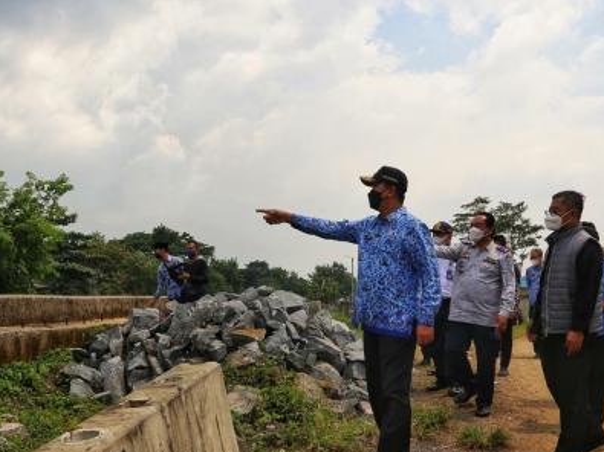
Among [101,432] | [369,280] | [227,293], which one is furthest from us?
[227,293]

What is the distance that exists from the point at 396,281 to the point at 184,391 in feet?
6.13

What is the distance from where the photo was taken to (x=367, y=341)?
427 cm

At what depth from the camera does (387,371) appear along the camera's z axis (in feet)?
13.6

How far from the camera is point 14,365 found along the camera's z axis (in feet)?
24.4

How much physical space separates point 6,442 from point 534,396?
5257 mm

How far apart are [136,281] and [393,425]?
43.4 metres

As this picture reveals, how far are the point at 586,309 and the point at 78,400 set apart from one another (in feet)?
17.1

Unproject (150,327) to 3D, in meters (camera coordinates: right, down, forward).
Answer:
(-1.96, 1.32, 8.65)

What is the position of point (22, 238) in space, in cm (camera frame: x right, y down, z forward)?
(-833, 39, 1985)

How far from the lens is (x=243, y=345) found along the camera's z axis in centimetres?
757

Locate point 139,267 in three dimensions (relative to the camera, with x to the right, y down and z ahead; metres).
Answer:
(-11.10, 2.89, 45.83)

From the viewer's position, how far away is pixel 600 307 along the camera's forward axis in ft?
16.2

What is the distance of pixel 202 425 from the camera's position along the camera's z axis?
288 cm

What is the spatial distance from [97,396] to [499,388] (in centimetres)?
449

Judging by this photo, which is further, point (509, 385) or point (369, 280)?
point (509, 385)

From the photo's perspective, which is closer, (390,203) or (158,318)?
(390,203)

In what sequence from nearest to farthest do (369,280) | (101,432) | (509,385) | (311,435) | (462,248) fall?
(101,432), (369,280), (311,435), (462,248), (509,385)

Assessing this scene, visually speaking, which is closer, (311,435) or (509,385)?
(311,435)

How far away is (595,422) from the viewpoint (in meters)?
5.19

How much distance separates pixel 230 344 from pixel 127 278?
38.5m

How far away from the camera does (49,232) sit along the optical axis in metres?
20.2

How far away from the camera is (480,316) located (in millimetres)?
6164
